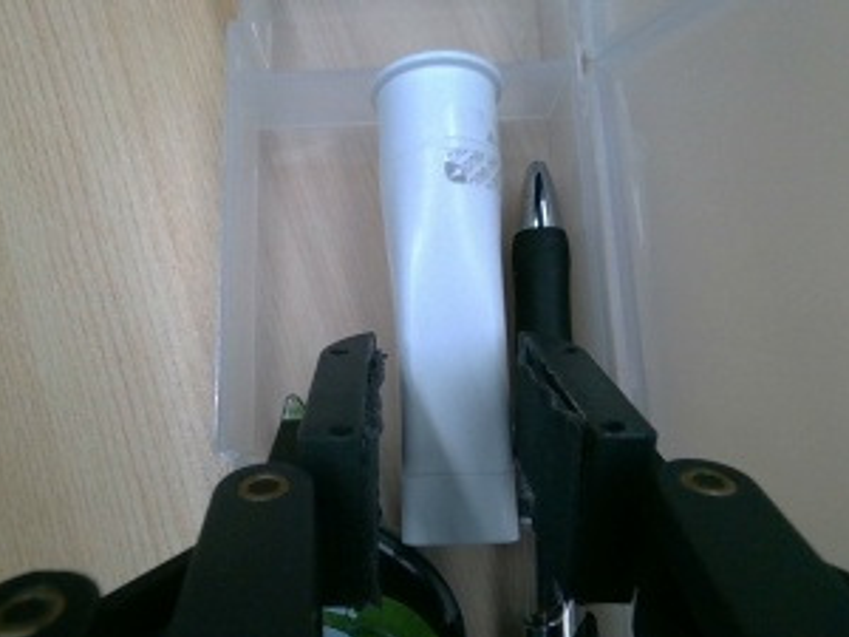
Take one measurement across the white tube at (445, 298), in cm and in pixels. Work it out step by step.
True size ~ 6.9 cm
Edges: (435, 55), (455, 541)
Size in pixels = sqrt((455 - 435)**2 + (541 - 55)**2) = 486 px
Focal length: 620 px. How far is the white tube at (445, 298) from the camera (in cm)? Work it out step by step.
Distance = focal length * true size / size in pixels = 620 * 6.9 / 486 = 8.8 cm
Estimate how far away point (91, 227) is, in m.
0.14
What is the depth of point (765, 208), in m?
0.14
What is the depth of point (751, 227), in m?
0.13
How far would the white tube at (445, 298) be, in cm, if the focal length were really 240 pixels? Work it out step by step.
Distance = focal length * true size / size in pixels = 240 * 6.9 / 486 = 3.4 cm
